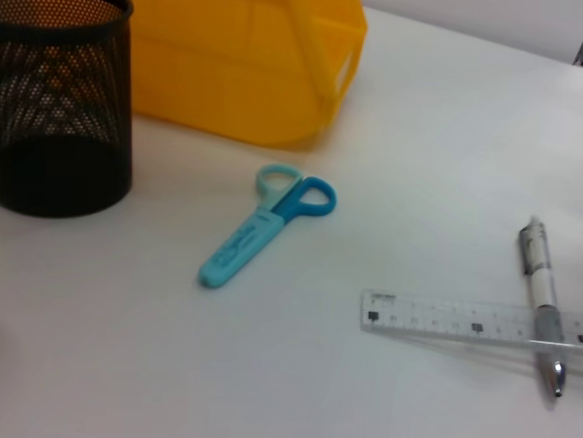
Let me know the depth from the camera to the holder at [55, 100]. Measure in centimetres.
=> 28.4 centimetres.
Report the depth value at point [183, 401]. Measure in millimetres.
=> 239 millimetres.
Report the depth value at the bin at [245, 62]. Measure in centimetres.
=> 37.7 centimetres.
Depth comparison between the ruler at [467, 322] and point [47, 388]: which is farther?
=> The ruler at [467, 322].
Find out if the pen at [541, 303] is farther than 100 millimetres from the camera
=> Yes.
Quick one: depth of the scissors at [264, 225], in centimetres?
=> 33.2 centimetres.
